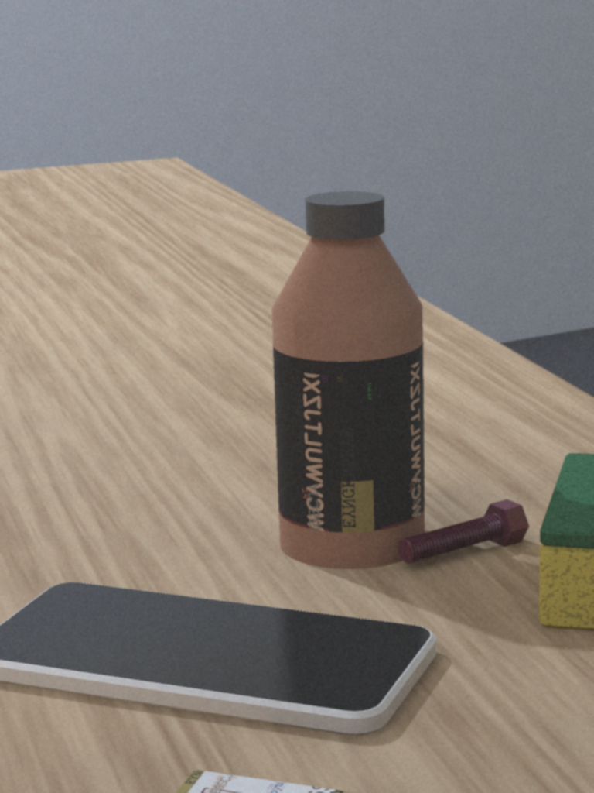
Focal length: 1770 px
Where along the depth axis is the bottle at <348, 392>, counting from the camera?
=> 66.0 centimetres
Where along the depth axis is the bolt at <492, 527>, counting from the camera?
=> 69.3 centimetres
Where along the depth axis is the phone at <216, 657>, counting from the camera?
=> 58.7 centimetres
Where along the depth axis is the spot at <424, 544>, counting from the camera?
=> 67.5 centimetres
